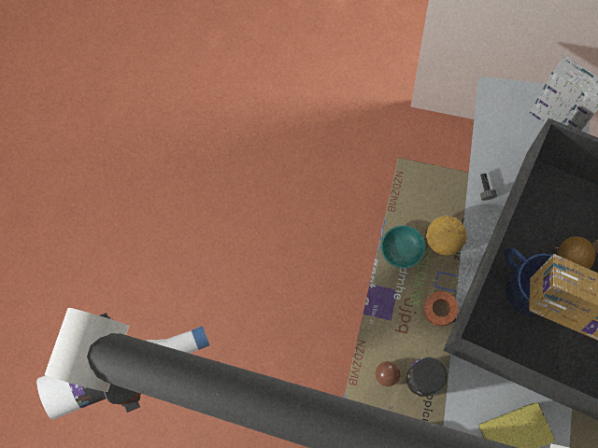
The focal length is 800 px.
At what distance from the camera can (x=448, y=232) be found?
136.8 cm

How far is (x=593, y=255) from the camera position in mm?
1347

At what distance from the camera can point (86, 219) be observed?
2.12 m

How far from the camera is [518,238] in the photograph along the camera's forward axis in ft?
4.66

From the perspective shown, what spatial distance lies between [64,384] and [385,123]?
50.71 inches

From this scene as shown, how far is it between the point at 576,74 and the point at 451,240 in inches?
13.54

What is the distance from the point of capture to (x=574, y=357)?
136.1cm

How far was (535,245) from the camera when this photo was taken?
1.41m

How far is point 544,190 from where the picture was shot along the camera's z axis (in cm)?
143.7

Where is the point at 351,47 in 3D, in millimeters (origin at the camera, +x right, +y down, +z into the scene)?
(146, -489, 2193)

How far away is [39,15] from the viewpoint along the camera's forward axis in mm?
2284

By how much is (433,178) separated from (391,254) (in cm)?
16.4

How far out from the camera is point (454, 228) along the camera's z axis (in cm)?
137.1

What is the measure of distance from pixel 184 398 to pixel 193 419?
4.240ft

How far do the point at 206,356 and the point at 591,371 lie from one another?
39.03 inches

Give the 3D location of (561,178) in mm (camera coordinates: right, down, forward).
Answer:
(478, -83, 1441)

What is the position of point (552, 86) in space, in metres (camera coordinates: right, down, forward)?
(0.431, -0.234, 1.342)
